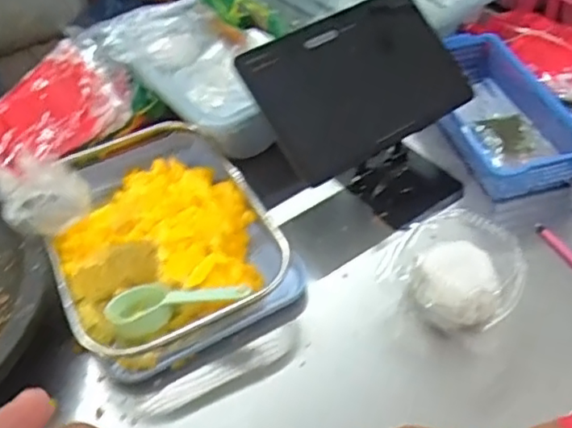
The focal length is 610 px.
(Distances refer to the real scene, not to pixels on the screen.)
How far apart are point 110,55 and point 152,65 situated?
6.1 cm

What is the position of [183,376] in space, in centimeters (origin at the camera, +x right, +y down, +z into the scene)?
(-9.6, 15.3, 57.0)

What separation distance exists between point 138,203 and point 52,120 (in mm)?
190

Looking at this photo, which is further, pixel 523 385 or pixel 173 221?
pixel 173 221

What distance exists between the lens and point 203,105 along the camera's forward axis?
2.224 ft

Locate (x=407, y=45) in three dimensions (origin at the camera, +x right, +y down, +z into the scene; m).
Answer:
(0.144, -0.200, 0.721)

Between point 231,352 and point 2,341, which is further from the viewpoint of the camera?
point 231,352

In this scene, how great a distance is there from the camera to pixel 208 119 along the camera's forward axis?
0.67m

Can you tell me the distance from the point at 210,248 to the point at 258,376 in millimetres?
134

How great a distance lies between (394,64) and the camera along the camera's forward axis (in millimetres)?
713

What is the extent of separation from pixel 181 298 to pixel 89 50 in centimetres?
34.2

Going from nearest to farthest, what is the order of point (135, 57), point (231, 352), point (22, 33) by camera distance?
point (231, 352)
point (135, 57)
point (22, 33)

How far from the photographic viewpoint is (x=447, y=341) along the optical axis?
21.90 inches

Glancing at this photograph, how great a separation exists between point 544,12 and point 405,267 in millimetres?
530

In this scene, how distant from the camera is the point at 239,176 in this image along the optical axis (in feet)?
2.17

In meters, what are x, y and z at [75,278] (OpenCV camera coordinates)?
(-0.207, 0.063, 0.595)

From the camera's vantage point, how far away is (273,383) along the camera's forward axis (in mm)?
564

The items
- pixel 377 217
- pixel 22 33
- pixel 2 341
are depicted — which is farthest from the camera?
pixel 22 33

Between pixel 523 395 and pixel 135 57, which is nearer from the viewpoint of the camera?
pixel 523 395

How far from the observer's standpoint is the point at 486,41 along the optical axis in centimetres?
81.1

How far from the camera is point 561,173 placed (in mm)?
685

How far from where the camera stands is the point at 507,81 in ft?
2.65

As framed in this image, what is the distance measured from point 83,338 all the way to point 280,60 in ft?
1.13
